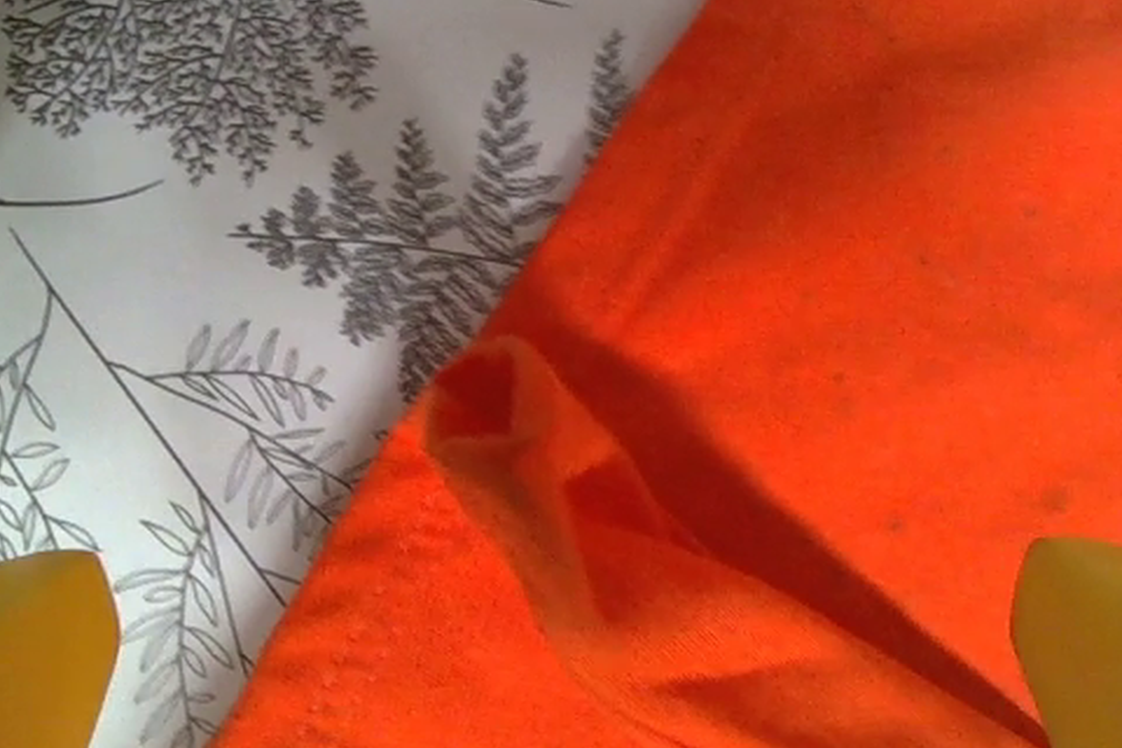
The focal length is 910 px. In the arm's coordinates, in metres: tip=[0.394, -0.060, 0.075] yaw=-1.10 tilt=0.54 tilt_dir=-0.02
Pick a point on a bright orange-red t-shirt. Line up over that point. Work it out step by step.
Bright orange-red t-shirt: at (908, 288)
Spot straight below the gripper: (469, 475)
Error right in the image ≈ 0.084 m
Error up in the image ≈ 0.028 m
Image right, in the arm's axes = (cos(yaw), sin(yaw)) = (cos(-1.10), sin(-1.10)) = (0.454, -0.891)
Image up, in the arm's axes = (-sin(yaw), cos(yaw)) = (0.891, 0.454)
Move = error right × image right + error up × image up = 0.084 × (0.454, -0.891) + 0.028 × (0.891, 0.454) = (0.063, -0.062) m
Goal = tip + move = (0.394, -0.060) + (0.063, -0.062) = (0.457, -0.122) m
Distance to move = √(0.063² + (-0.062)²) = 0.088 m
Lined up before the move (within 0.02 m)? 0.088 ≥ 0.02, so no
